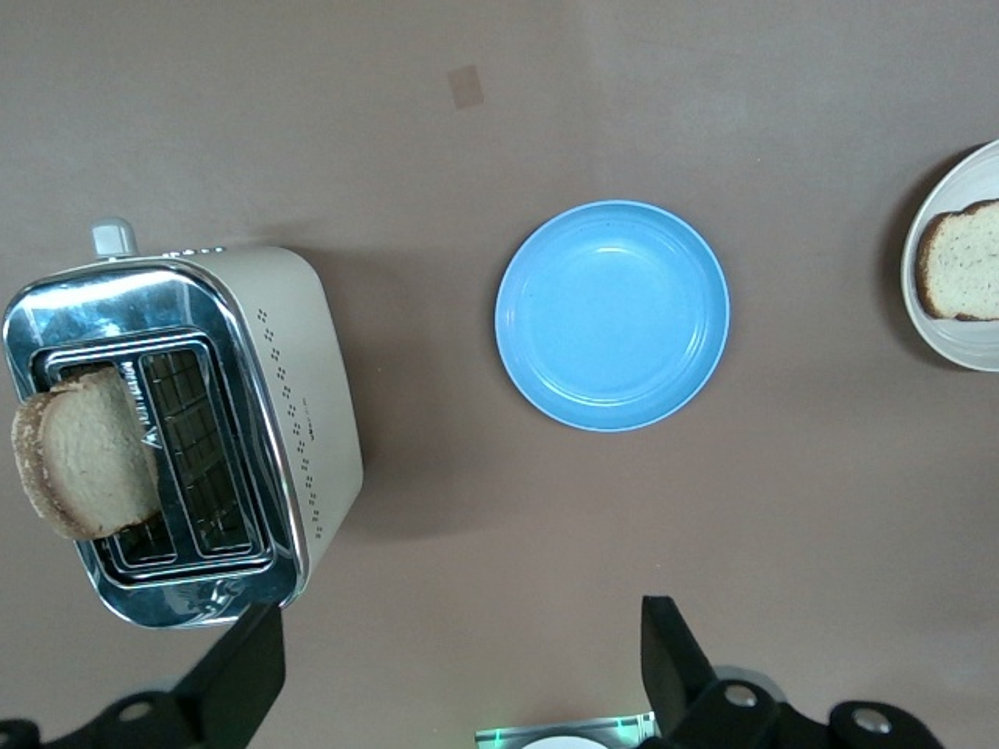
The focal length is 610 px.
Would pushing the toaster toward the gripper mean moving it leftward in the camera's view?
No.
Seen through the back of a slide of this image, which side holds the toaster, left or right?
Right.
